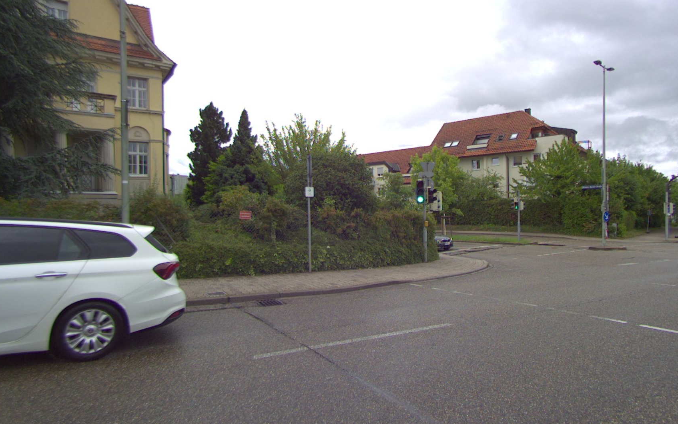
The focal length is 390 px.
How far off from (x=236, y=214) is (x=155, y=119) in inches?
561

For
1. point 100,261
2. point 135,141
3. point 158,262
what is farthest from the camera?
point 135,141

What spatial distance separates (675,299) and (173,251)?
8748 millimetres

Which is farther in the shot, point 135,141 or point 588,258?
point 135,141

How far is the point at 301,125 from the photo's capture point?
58.4 ft

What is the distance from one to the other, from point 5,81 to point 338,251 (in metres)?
9.45

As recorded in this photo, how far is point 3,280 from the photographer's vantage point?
12.6ft

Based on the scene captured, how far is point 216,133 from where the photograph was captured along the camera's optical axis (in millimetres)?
22928

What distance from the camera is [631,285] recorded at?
29.4 feet

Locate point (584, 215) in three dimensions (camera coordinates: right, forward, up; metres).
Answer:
(21.52, 34.30, -0.28)

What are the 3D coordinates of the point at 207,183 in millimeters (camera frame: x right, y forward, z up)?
(-7050, 21307, 1445)

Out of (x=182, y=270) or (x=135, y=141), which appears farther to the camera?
(x=135, y=141)

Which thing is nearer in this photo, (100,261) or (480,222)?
(100,261)

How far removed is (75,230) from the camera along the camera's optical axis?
4260 mm

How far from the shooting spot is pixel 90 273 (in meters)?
4.19

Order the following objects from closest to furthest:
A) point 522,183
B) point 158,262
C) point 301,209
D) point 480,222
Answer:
point 158,262 < point 301,209 < point 522,183 < point 480,222

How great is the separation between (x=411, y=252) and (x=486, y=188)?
102 ft

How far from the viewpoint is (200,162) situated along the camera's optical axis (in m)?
22.0

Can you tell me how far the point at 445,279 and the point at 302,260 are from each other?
376cm

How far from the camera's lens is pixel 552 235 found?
32289 mm

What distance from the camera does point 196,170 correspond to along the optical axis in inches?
872

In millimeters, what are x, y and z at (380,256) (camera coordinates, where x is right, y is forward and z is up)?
(1339, 12598, -1366)

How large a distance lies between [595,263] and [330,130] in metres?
11.3
